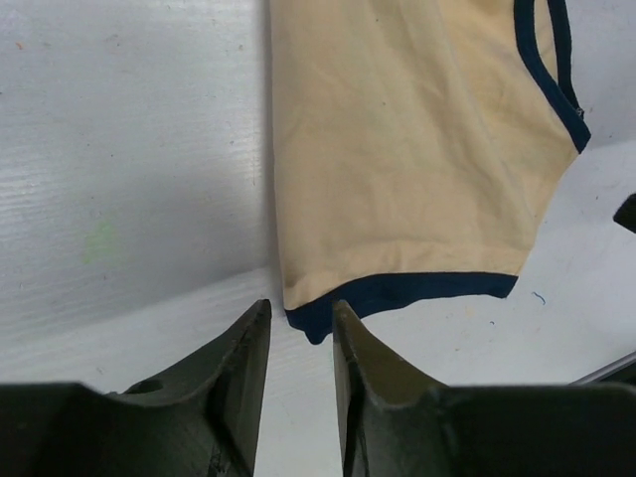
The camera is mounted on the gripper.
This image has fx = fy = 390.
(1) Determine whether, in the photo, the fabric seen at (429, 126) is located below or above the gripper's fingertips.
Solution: above
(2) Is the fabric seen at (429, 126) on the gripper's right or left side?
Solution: right
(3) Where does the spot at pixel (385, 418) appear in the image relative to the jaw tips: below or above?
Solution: below
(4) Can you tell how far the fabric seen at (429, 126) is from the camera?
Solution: around 16.5 cm
